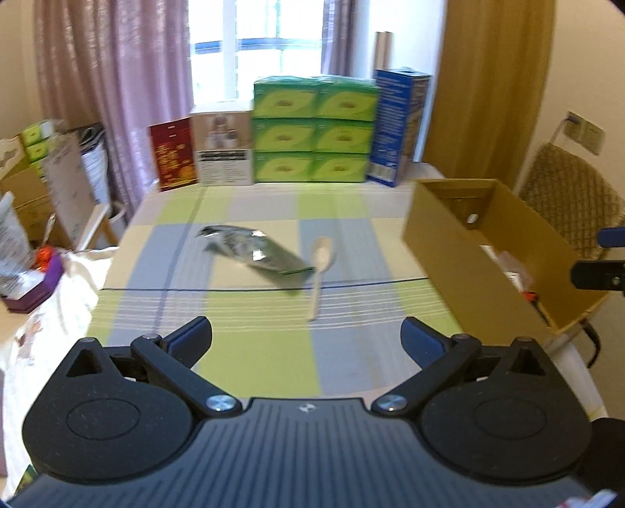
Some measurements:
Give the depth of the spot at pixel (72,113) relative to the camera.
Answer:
46.1 inches
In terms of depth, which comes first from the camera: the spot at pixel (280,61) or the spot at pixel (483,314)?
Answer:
the spot at pixel (483,314)
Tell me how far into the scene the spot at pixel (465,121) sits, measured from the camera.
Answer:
29.6 inches
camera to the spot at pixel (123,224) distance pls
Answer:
58.7 inches
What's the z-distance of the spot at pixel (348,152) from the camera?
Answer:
25.3 inches
